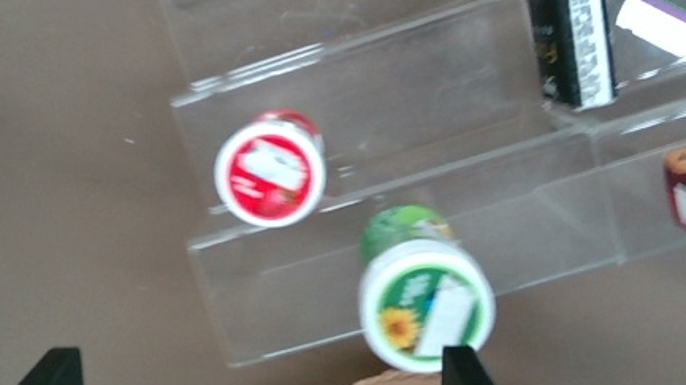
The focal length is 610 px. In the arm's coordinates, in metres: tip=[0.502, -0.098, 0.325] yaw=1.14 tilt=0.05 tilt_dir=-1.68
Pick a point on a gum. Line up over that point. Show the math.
Gum: at (422, 290)
Spot straight below the gripper: (301, 200)
Gap right in the picture ≈ 0.053 m
Gap up in the picture ≈ -0.024 m
Picture right, in the arm's axes = (cos(yaw), sin(yaw)) = (cos(1.14), sin(1.14)) = (0.418, 0.909)
Picture up, in the arm's axes = (-sin(yaw), cos(yaw)) = (-0.909, 0.418)
Move = gap right × picture right + gap up × picture up = 0.053 × (0.418, 0.909) + (-0.024) × (-0.909, 0.418) = (0.044, 0.038) m
New position = tip + move = (0.502, -0.098) + (0.044, 0.038) = (0.546, -0.060) m
Distance to move = √(0.044² + 0.038²) = 0.058 m
Lined up before the move (within 0.02 m)? 0.058 ≥ 0.02, so no
